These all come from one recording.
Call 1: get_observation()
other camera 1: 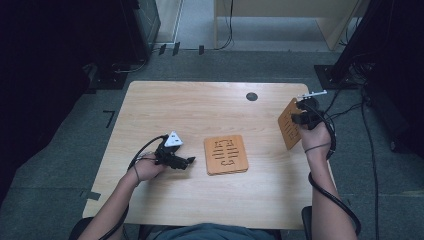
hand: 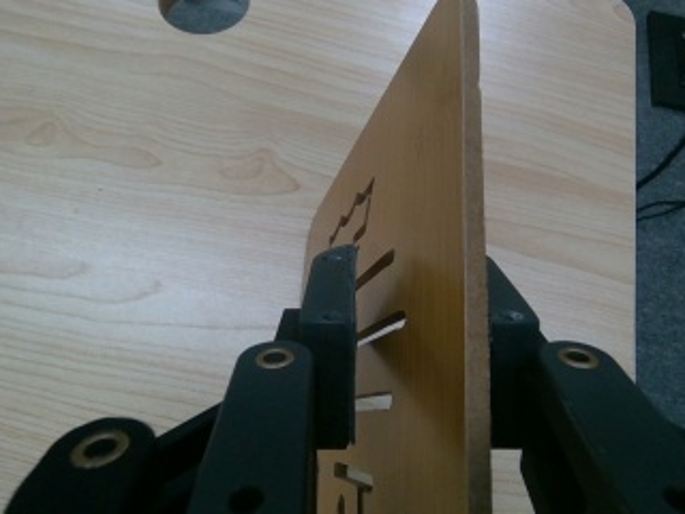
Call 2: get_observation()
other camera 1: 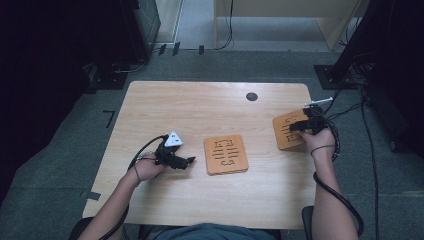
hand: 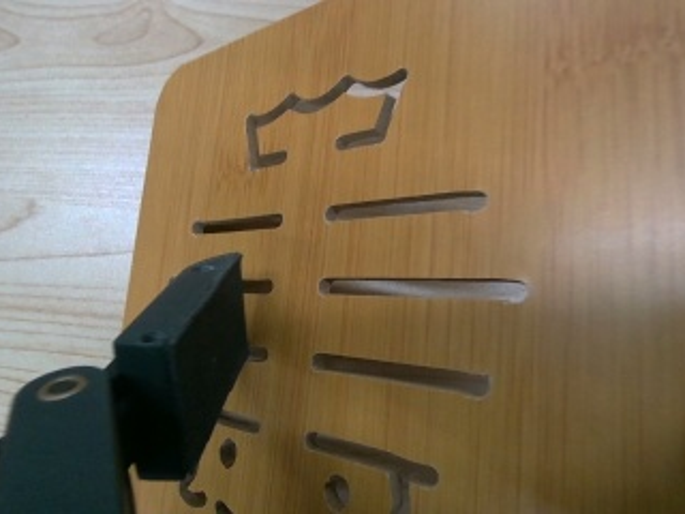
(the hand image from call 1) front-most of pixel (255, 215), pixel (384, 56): pixel (255, 215)
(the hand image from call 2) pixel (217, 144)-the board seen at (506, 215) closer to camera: board seen at (506, 215)
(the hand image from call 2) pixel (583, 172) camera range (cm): 7
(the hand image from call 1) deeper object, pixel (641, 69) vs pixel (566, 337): pixel (641, 69)
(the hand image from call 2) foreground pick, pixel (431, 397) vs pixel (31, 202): pixel (431, 397)
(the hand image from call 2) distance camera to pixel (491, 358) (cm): 7
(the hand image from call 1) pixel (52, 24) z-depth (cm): 25
